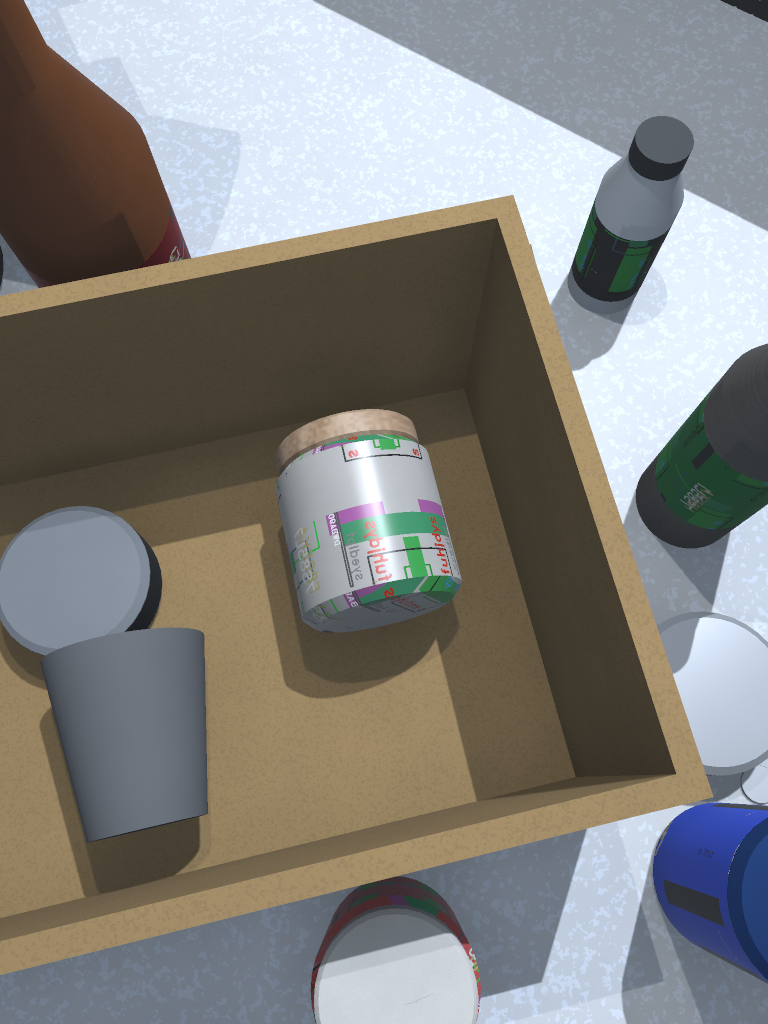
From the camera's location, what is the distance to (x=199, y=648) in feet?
1.414

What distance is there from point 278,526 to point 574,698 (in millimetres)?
197

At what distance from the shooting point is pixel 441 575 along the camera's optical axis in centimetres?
41.5

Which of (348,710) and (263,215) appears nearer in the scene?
(348,710)

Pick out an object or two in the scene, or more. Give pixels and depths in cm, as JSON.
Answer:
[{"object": "can", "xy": [77, 579], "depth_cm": 45.5}, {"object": "jar", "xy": [363, 522], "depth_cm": 41.0}]

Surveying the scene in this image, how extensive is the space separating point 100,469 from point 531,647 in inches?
10.99

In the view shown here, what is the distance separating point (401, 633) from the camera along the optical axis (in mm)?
480

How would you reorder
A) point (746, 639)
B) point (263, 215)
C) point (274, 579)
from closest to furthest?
point (746, 639) → point (274, 579) → point (263, 215)

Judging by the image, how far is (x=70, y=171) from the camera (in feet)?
1.085

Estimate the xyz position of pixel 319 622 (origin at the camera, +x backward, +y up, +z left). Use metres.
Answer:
(-0.425, -0.056, 0.033)

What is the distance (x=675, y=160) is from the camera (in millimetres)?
426

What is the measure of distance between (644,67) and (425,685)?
473mm

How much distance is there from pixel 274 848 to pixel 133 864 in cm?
7.5

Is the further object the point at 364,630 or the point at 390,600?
the point at 364,630

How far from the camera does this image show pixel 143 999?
0.426 meters

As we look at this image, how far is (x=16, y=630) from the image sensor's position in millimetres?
446

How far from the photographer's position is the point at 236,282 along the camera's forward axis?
14.55 inches

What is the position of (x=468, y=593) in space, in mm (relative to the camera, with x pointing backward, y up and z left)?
(-487, -47, -49)
